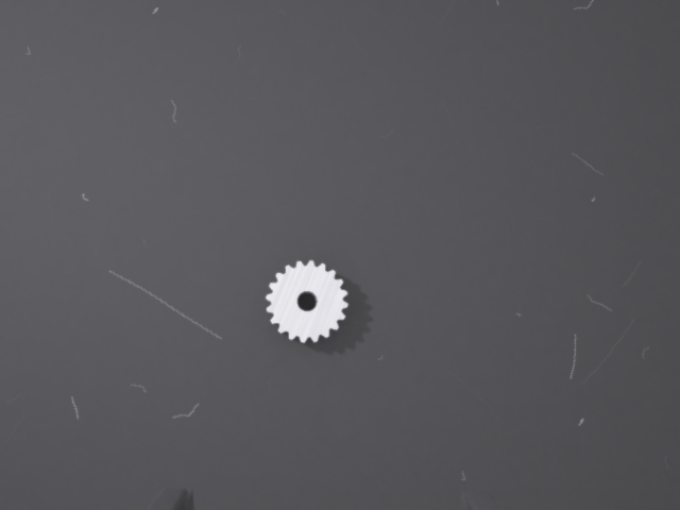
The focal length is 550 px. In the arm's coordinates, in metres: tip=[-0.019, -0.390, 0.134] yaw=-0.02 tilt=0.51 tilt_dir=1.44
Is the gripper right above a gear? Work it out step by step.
Gear: pixel (313, 285)
Where the gripper would land: (313, 427)
Error right in the image ≈ -0.001 m
Error up in the image ≈ 0.058 m
Image right, in the arm's axes = (cos(yaw), sin(yaw)) = (cos(-0.02), sin(-0.02)) = (1.000, -0.020)
Image up, in the arm's axes = (-sin(yaw), cos(yaw)) = (0.020, 1.000)
Move = error right × image right + error up × image up = -0.001 × (1.000, -0.020) + 0.058 × (0.020, 1.000) = (0.000, 0.058) m
Target = tip + move = (-0.019, -0.390) + (0.000, 0.058) = (-0.019, -0.332) m
Length of the move = √(0.000² + 0.058²) = 0.058 m
Lined up (within 0.02 m)? 0.058 ≥ 0.02, so no
